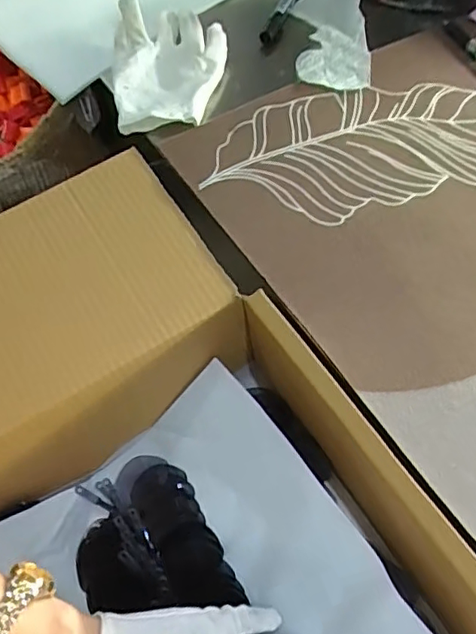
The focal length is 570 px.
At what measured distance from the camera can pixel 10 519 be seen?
1.436 ft

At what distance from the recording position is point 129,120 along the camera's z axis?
1.746ft

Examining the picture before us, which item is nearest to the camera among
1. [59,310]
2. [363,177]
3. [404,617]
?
[404,617]

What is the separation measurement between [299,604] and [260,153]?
369 mm

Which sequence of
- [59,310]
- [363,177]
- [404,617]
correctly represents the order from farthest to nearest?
1. [363,177]
2. [59,310]
3. [404,617]

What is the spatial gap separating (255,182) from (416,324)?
0.186m

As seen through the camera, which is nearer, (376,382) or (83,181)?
(376,382)

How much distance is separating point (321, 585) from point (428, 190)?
328 millimetres

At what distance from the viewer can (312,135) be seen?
0.528 m

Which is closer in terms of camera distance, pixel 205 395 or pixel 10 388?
pixel 10 388

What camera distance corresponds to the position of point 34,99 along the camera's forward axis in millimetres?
662

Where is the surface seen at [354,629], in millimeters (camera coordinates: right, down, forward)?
(80, 214, 383)

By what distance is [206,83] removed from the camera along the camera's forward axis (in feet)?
1.822

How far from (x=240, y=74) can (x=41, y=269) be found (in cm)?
30.7

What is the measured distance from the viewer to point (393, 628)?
0.370 meters

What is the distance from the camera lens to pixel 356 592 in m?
0.389

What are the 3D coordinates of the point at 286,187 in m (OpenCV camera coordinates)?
(0.042, -0.111, 0.489)

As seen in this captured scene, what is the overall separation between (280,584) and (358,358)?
0.179 meters

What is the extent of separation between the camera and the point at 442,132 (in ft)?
1.736

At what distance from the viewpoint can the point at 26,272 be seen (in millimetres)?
441

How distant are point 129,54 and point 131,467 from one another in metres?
0.410

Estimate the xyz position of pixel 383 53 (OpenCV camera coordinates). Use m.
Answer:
(0.151, -0.272, 0.594)
